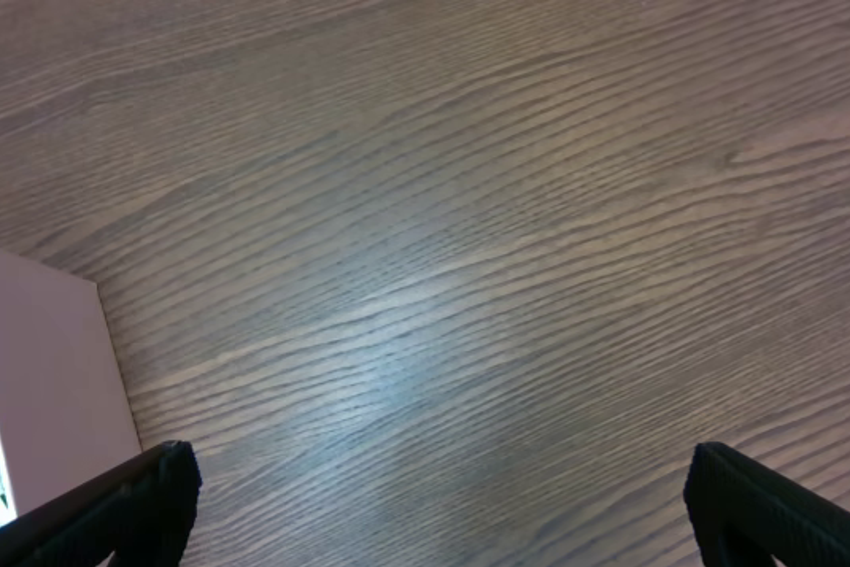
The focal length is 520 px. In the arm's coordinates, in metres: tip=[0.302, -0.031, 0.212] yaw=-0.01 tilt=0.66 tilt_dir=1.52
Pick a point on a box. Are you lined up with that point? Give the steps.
Box: pixel (27, 308)
Going straight down, the gripper lands at: (424, 425)
Offset right in the picture ≈ -0.200 m
Offset up in the picture ≈ 0.058 m
Picture right, in the arm's axes = (cos(yaw), sin(yaw)) = (cos(-0.01), sin(-0.01)) = (1.000, -0.010)
Picture up, in the arm's axes = (-sin(yaw), cos(yaw)) = (0.010, 1.000)
Move = offset right · picture right + offset up · picture up = -0.200 · (1.000, -0.010) + 0.058 · (0.010, 1.000) = (-0.199, 0.060) m
New position = tip + move = (0.302, -0.031) + (-0.199, 0.060) = (0.103, 0.029) m
Distance to move = √((-0.199)² + 0.060²) = 0.208 m
Lined up (within 0.02 m)? 0.208 ≥ 0.02, so no
